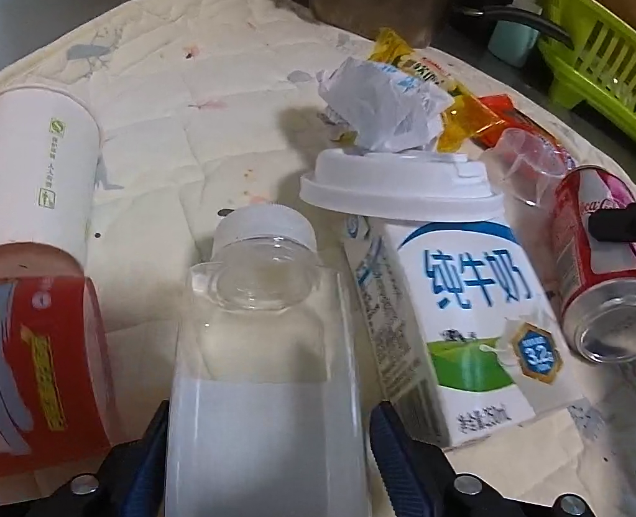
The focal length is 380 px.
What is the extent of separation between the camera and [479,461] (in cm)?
12.7

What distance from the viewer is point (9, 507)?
5.0cm

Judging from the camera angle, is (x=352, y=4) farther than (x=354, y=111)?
Yes

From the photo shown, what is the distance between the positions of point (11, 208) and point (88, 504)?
9.8cm

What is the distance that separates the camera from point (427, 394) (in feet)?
0.342

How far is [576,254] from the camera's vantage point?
6.43 inches

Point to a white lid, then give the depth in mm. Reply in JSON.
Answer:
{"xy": [397, 189], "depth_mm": 138}

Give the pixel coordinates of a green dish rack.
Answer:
(628, 65)

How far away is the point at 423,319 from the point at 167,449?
3.20 inches

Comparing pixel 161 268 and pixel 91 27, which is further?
pixel 91 27

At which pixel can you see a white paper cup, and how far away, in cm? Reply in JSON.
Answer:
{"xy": [30, 183], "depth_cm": 10.6}

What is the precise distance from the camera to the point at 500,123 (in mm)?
230

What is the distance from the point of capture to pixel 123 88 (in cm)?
23.6

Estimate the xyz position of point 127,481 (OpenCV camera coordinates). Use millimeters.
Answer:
(-42, 49, 67)

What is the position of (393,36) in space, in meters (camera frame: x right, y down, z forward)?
(0.054, -0.149, 0.223)

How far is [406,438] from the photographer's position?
0.301ft

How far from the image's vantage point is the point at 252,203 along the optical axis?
18.4cm

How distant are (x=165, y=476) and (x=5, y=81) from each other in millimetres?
240

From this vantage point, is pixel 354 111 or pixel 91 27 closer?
pixel 354 111

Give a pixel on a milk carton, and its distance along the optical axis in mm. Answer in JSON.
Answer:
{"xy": [466, 319], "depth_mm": 114}

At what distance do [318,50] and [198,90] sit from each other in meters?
0.140

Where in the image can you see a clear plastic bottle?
(266, 450)
